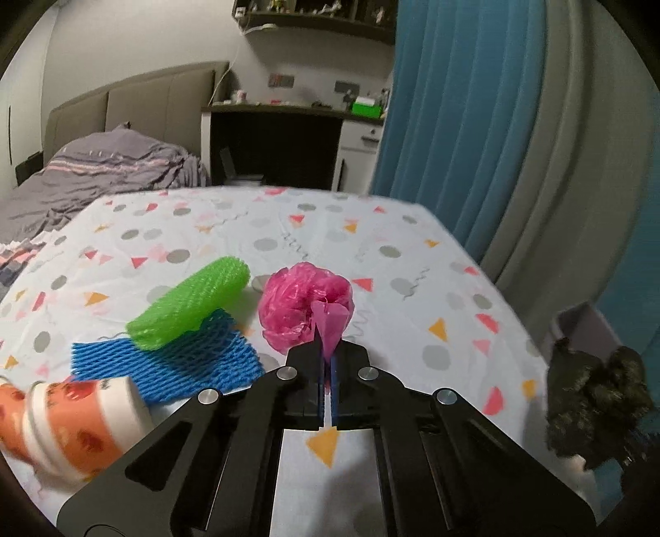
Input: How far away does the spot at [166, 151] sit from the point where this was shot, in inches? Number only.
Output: 41.1
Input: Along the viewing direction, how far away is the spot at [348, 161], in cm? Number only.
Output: 121.1
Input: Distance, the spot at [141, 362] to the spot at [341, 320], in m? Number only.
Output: 0.168
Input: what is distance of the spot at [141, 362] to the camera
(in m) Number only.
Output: 0.148
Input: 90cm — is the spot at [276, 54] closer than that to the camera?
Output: nope
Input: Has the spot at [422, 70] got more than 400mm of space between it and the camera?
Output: yep
